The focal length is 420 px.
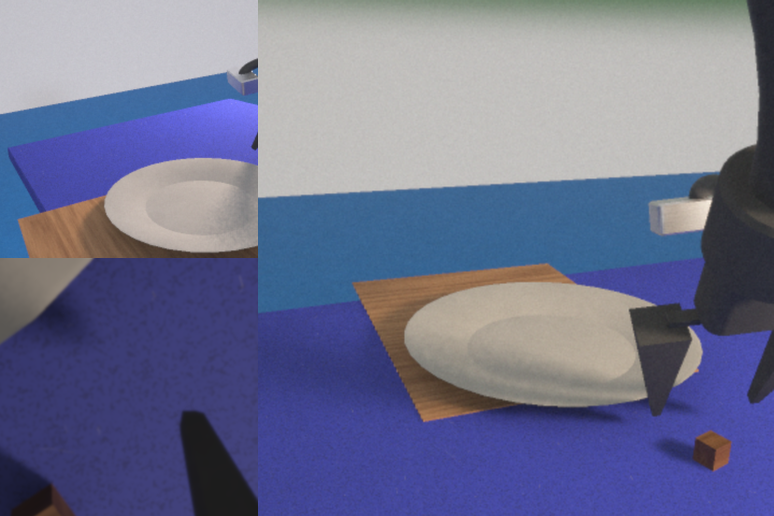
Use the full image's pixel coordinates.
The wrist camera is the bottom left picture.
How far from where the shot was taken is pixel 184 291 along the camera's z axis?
0.482ft

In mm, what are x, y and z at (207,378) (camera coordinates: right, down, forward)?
(28, -3, 155)

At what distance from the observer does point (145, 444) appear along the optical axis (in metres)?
0.155

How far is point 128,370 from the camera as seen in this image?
14.8cm

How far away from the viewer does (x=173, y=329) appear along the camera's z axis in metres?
0.149

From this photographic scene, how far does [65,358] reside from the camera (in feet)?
0.469

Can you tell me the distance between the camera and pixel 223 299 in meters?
0.150

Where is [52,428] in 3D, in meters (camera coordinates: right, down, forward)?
(-0.027, 0.015, 0.147)

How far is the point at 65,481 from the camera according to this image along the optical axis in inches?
5.96

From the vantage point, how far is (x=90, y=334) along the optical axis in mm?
143

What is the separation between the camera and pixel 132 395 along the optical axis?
150mm
